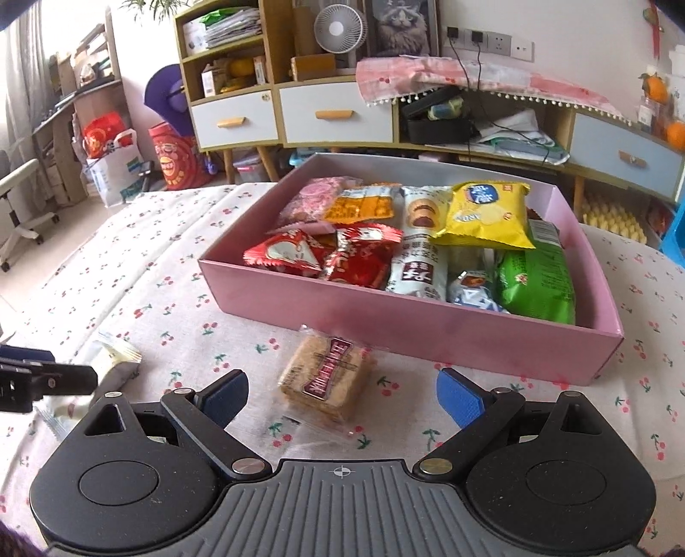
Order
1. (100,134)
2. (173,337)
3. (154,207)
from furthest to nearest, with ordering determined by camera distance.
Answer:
1. (100,134)
2. (154,207)
3. (173,337)

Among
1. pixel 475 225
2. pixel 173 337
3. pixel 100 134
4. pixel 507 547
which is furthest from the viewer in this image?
pixel 100 134

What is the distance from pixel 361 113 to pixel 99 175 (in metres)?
1.378

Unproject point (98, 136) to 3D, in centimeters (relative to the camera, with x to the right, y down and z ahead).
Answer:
(-122.0, -79.0, 109.3)

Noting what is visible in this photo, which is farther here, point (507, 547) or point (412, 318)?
point (412, 318)

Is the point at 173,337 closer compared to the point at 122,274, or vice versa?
the point at 173,337

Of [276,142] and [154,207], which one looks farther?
[276,142]

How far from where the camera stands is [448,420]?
5.69 inches

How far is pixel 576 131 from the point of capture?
641mm

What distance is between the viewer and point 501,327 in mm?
137

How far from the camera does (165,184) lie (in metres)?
1.342

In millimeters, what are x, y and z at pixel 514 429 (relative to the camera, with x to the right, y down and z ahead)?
(47, 37, 74)

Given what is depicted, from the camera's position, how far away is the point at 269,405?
0.156 meters

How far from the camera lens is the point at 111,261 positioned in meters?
0.285

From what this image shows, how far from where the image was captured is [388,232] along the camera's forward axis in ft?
0.636

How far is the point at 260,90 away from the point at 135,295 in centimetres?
91.9

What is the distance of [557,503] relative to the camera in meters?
0.038

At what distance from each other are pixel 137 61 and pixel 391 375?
191.2cm

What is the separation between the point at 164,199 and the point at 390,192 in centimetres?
33.4

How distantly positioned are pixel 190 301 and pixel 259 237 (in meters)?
0.071

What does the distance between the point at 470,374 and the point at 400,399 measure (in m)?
0.042

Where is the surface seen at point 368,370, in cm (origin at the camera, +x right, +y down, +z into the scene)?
(1.3, 3.8, 16.1)

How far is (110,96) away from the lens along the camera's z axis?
1.182 metres
